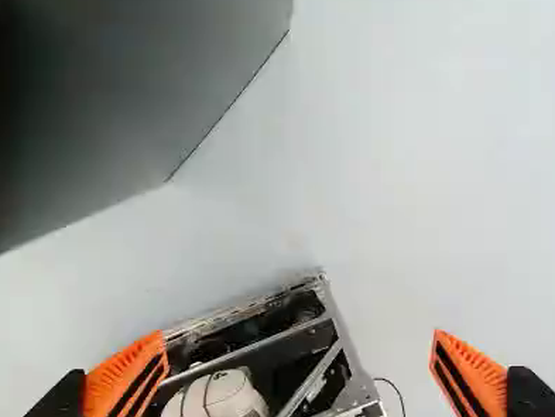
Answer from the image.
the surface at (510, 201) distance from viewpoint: 89.2 centimeters
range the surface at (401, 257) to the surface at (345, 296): 19.0 centimeters
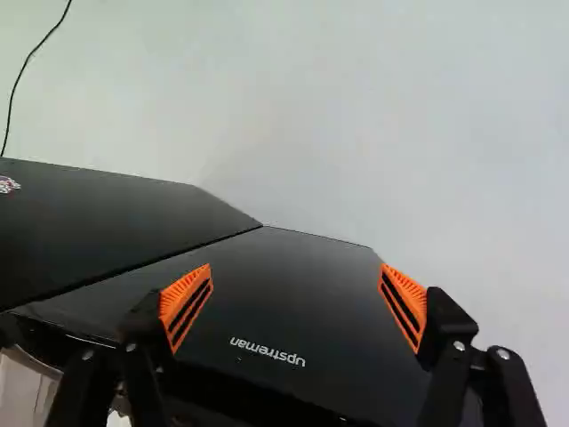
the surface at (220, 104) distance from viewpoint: 94.1 centimeters
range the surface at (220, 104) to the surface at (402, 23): 78.8 centimeters
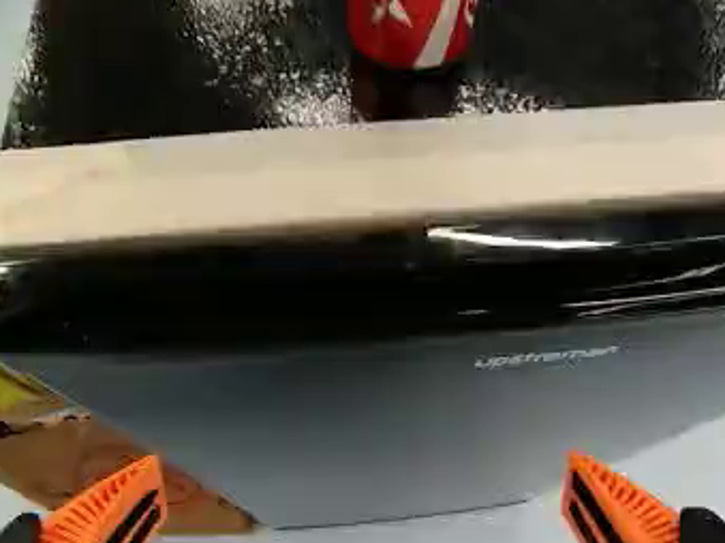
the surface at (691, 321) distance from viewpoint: 22.6 centimeters
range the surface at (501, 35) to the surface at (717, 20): 11.4 centimeters
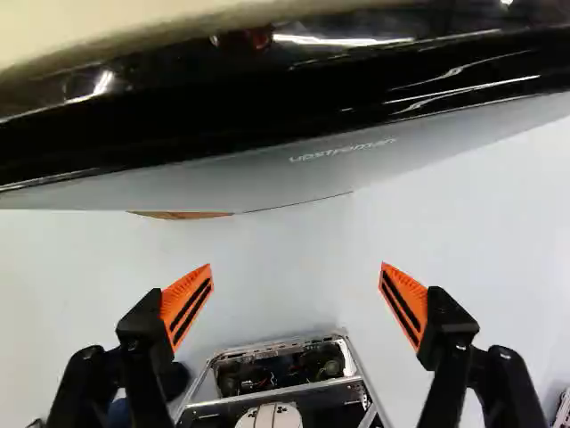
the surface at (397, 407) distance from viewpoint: 90.7 centimeters
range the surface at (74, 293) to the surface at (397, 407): 147.8 centimeters
